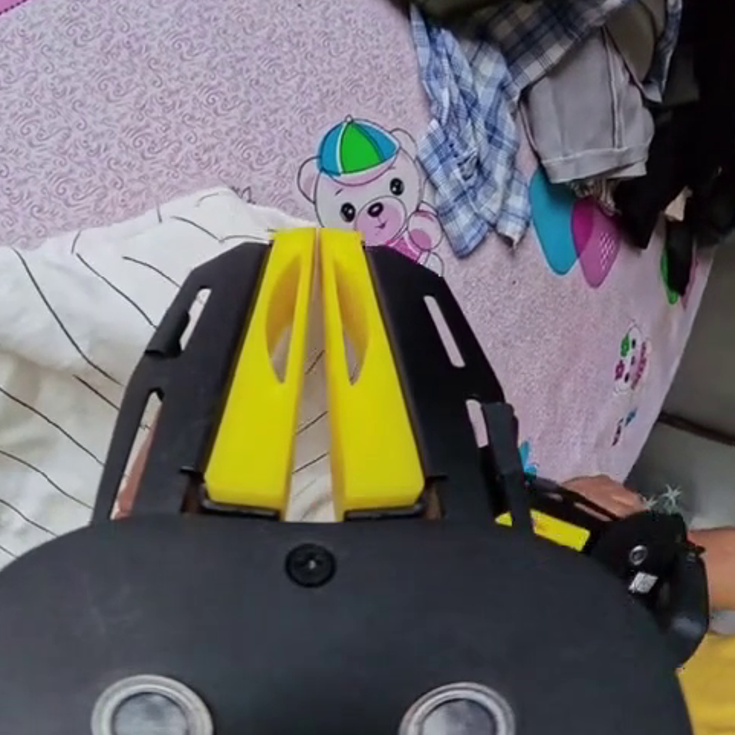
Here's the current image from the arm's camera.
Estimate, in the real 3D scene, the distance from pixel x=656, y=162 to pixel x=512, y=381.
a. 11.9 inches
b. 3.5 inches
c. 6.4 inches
a.
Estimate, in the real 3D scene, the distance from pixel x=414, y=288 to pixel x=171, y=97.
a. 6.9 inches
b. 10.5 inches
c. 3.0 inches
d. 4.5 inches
a.
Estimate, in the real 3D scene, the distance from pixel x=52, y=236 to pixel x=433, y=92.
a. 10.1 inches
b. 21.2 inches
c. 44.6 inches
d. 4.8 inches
a.
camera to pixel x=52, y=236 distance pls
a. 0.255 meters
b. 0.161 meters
b.
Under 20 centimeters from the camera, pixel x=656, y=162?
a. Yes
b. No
b.
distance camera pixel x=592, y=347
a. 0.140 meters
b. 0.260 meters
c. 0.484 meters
c.
